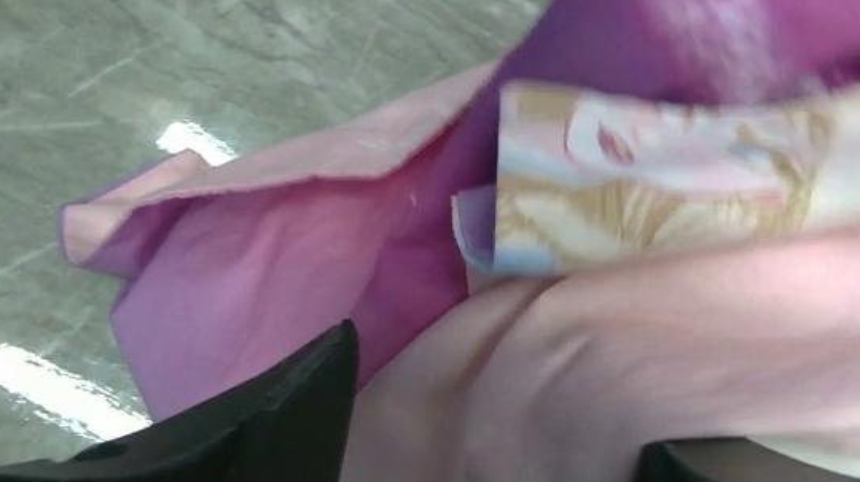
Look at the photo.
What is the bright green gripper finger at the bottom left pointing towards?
The finger is black; it points towards the fabric.
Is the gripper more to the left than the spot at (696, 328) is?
Yes
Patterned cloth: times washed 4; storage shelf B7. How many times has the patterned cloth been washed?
The patterned cloth has been washed 4 times.
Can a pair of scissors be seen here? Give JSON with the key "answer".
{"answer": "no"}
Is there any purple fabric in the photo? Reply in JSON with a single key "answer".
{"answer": "yes"}
